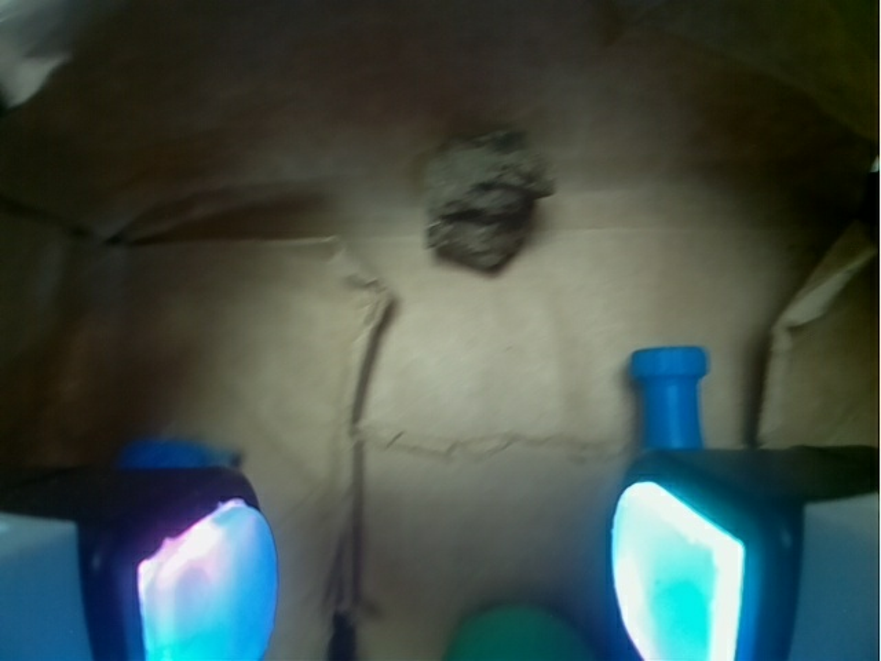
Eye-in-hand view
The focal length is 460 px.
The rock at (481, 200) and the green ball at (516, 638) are 100 mm apart.
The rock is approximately 28 mm in width.
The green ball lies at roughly 96 mm from the camera.
